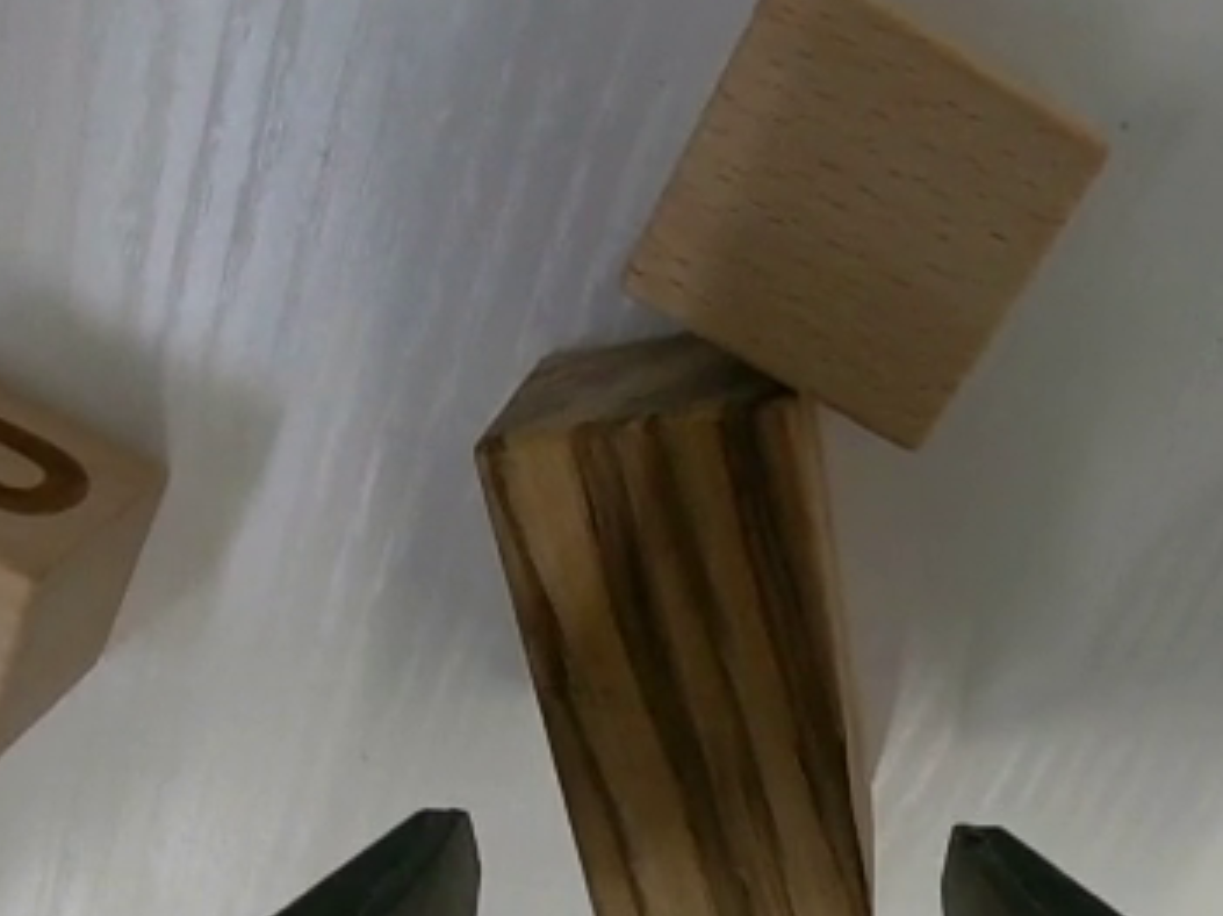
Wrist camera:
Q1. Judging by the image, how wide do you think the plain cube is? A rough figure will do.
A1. 29 mm

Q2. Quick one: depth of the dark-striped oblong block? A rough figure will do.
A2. 129 mm

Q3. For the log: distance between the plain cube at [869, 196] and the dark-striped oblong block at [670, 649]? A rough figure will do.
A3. 44 mm

